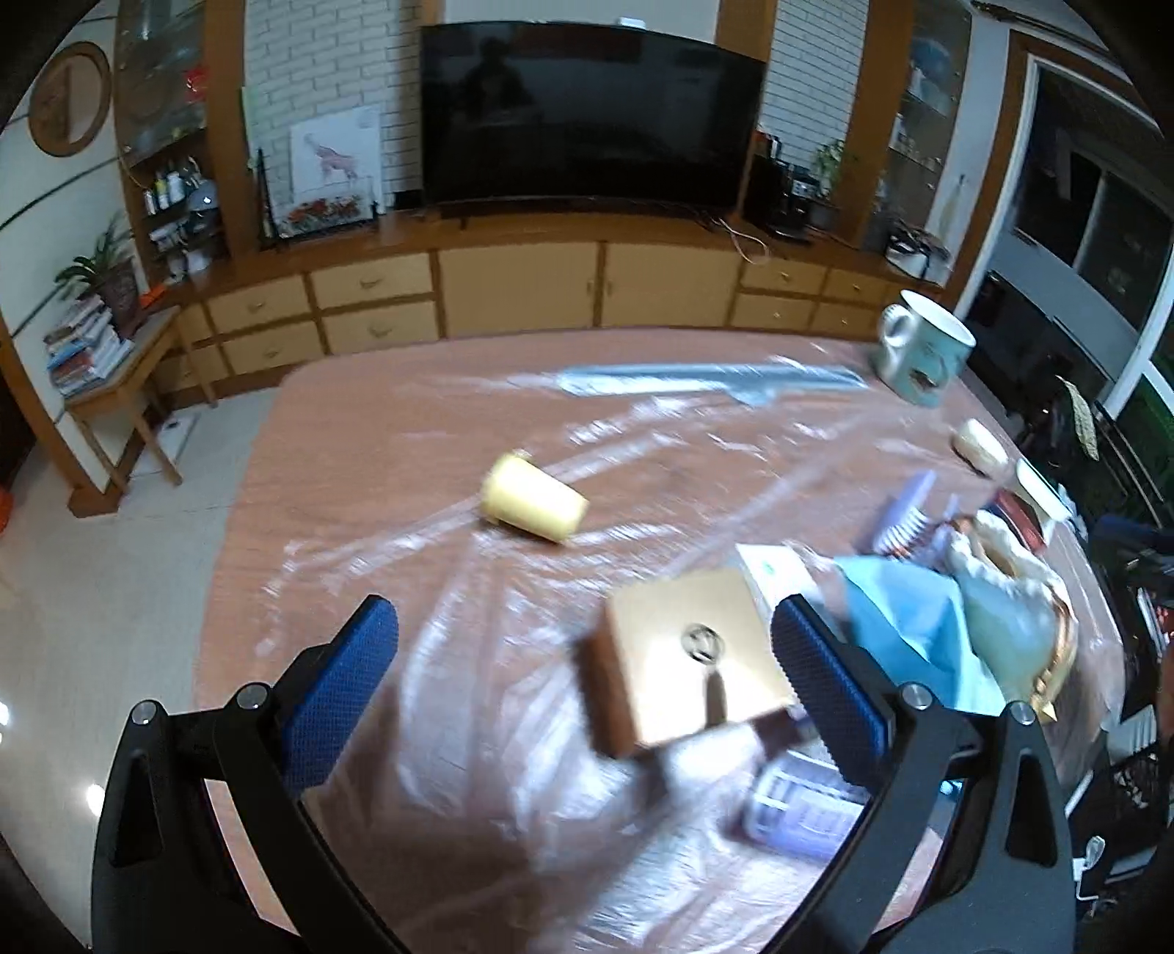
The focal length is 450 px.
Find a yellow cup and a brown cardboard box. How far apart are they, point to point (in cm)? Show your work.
Yellow cup: pixel (519, 494), depth: about 19.4 cm
Brown cardboard box: pixel (658, 687), depth: about 12.6 cm
Offset across the image: about 7.6 cm
Depth offset = 19.4 - 12.6 = 6.8 cm
Distance = sqrt(offset across the image^2 + depth offset^2) = sqrt(7.6^2 + 6.8^2) = 10.2 cm
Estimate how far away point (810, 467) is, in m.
0.26
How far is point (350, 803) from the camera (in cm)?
12.0
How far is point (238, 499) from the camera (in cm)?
20.7
